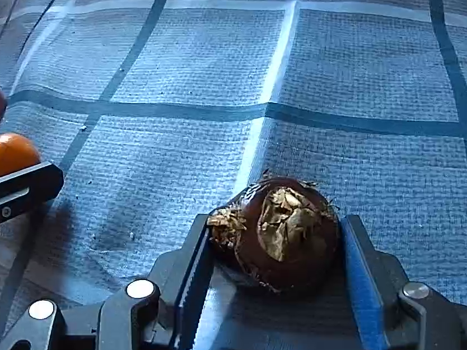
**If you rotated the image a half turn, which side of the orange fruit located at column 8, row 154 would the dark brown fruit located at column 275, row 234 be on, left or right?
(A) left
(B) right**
(A)

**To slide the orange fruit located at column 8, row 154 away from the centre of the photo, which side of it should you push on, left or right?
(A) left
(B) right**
(B)

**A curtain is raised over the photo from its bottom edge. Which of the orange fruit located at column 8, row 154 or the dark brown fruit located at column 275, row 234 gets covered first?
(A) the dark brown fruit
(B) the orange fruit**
(A)

